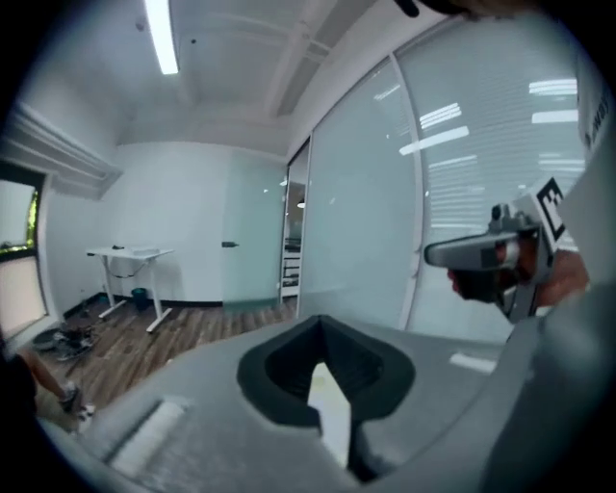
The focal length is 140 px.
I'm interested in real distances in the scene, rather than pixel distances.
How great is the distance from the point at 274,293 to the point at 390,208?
2048 millimetres

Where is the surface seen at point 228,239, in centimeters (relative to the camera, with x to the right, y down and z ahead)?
(-114.8, -7.7, 180.8)

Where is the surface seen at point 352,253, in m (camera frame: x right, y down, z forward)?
(0.222, 0.050, 0.800)

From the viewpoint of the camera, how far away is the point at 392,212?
0.578 meters

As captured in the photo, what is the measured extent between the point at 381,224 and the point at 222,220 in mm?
1944

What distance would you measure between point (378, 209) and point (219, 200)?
1.974m

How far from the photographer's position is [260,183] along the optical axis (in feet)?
6.361

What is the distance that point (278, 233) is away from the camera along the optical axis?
6.965ft

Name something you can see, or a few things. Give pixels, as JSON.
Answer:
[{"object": "white desk", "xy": [131, 255]}]

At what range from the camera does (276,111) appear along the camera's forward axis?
192.1 cm

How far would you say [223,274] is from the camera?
180.7 cm

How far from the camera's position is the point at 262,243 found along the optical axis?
6.622 ft

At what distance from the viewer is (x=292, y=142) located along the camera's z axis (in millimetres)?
1820

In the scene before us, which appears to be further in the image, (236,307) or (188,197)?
(236,307)

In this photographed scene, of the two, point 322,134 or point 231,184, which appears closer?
point 322,134

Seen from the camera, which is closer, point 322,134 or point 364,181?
point 364,181

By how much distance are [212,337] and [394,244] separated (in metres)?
1.853

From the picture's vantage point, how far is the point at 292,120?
1.874m
